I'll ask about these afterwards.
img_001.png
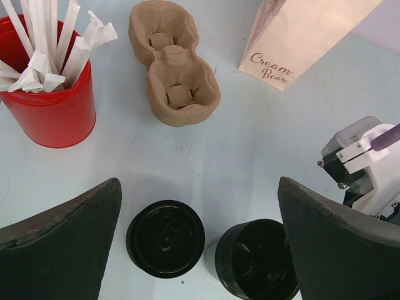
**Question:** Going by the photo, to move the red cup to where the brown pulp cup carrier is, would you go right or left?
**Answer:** Right.

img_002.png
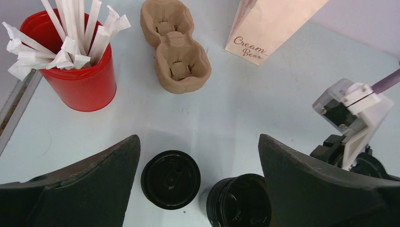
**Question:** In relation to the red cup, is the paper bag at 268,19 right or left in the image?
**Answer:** Right.

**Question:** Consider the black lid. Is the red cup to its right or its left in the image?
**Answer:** Left.

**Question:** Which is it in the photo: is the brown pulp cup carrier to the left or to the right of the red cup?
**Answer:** Right.

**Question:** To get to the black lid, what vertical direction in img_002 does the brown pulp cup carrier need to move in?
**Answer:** Down.

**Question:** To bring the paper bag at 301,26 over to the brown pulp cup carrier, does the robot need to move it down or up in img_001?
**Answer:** Down.

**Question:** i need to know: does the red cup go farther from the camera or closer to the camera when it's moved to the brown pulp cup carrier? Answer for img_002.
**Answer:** Farther.

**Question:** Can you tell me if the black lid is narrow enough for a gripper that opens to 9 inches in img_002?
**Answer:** Yes.

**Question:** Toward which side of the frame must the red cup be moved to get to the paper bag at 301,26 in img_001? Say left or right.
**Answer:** Right.

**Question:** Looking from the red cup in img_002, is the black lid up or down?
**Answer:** Down.

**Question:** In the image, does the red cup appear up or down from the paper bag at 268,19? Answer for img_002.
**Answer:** Down.

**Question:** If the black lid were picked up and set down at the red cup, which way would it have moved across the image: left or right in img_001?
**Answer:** Left.

